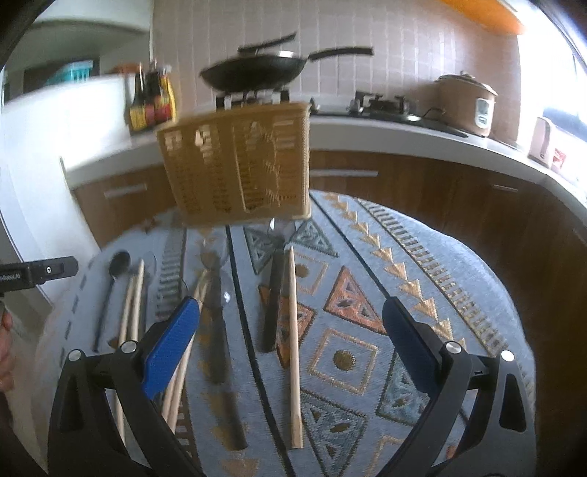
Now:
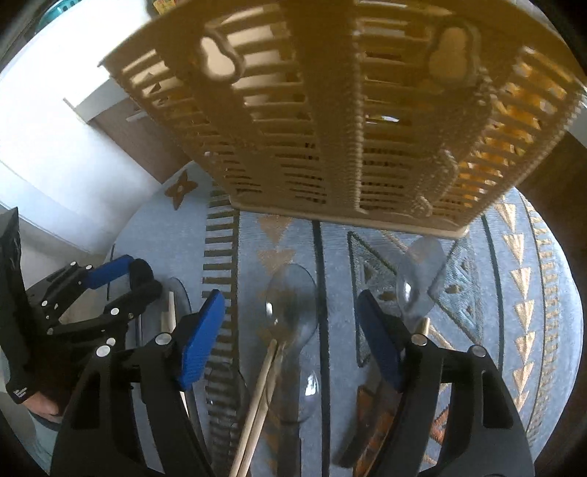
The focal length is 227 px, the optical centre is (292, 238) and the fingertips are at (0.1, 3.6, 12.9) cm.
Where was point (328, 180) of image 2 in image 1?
[230, 194]
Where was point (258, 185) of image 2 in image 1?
[200, 204]
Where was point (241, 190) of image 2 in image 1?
[190, 213]
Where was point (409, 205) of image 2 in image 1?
[267, 199]
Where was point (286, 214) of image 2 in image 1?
[212, 225]
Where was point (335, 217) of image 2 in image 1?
[237, 220]
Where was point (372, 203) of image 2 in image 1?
[251, 203]
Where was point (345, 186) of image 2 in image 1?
[237, 195]
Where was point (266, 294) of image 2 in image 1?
[200, 256]
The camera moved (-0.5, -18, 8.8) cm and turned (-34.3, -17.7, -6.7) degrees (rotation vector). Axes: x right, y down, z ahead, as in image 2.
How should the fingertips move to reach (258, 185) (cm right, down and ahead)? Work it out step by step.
Match in image 1: (200, 204)
Lens distortion: small
Without the rotation = (200, 204) rotated by (34.3, 17.7, 6.7) degrees = (274, 28)
Disparity in y = 28 - 185 = -157 px
Pixels from centre = 28 - 238 = -210 px
Depth = (focal length * move down - pixels from centre * move ahead) / disparity = (227 * (-18) - (-210) * 8.8) / (-157) = (-4086 - (-1848)) / (-157) = -2238 / (-157) = 14.3 cm
Right of the camera ~ -2.2 cm
Down from the camera ~ -3.5 cm
From the fingertips = (right, down, depth) - fingertips = (-2.2, -3.5, 14.3) - (0.1, 3.6, 12.9) = (-2.3, -7.1, 1.4) cm
Between the fingers? no
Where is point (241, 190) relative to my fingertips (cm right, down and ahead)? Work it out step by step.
Match in image 1: (190, 213)
Lens distortion: small
Without the rotation = (190, 213) rotated by (34.3, 17.7, 6.7) degrees = (263, 43)
Disparity in y = 43 - 190 = -147 px
Pixels from centre = 43 - 238 = -195 px
Depth = (focal length * move down - pixels from centre * move ahead) / disparity = (227 * (-18) - (-195) * 8.8) / (-147) = (-4086 - (-1716)) / (-147) = -2370 / (-147) = 16.1 cm
Right of the camera ~ -3.8 cm
Down from the camera ~ -3.6 cm
From the fingertips = (right, down, depth) - fingertips = (-3.8, -3.6, 16.1) - (0.1, 3.6, 12.9) = (-3.9, -7.2, 3.2) cm
Between the fingers? no
